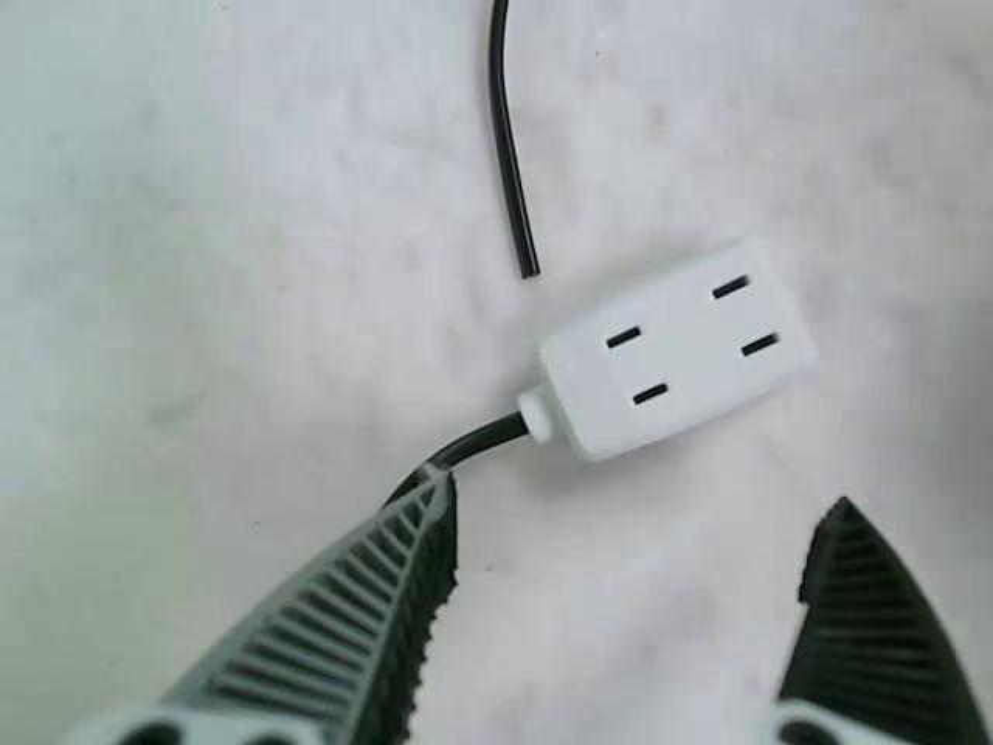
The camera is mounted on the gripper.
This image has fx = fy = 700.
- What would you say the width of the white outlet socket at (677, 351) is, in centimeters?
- 2.9 centimeters
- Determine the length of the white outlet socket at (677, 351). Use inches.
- 2.2 inches
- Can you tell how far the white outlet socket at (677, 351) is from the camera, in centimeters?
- 13.1 centimeters
